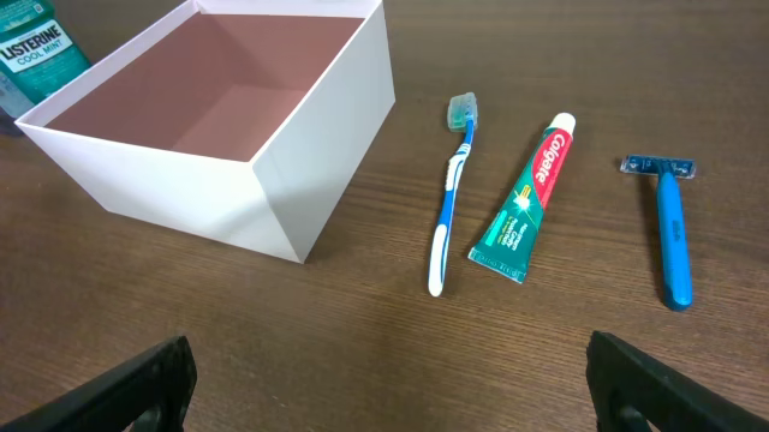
What is the lateral distance, with direction, from the gripper tips to the toothbrush at (463,106)? 6.7 centimetres to the right
In the tool frame, where vertically is the toothbrush at (463,106) compared with the gripper's line of pointing? 1.8 centimetres up
Still short of the toothbrush at (463,106) after the jaws advance 50 centimetres straight ahead? Write 1 for yes and 0 for no. 0
